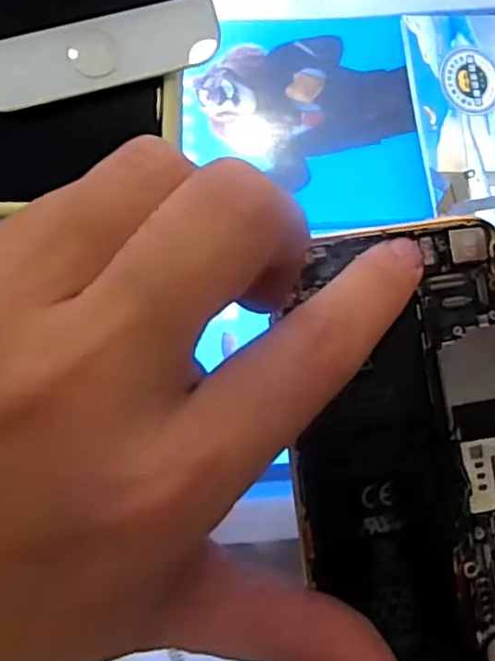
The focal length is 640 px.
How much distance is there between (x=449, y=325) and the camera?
15.1cm

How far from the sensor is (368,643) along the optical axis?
5.37 inches

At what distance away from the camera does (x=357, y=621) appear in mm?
140

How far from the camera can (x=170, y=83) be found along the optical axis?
14.6 centimetres

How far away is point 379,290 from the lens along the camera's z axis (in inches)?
5.22

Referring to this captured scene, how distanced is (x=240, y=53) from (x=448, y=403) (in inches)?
7.92

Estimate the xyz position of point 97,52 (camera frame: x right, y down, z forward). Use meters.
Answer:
(-0.033, -0.063, 0.143)

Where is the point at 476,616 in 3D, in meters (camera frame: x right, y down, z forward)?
(0.054, 0.065, 0.153)

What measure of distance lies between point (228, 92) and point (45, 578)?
0.734ft

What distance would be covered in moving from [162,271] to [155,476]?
3.2cm

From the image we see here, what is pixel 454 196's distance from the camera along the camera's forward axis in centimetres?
15.3

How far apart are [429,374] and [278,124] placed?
0.167 m

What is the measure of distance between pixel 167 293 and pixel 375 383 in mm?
66

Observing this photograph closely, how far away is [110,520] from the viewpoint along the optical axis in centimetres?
10.8

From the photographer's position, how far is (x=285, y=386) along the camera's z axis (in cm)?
11.8

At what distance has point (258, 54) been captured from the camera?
28.1cm

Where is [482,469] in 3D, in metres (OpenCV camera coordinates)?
(0.055, 0.032, 0.150)

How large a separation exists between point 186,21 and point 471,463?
121 millimetres
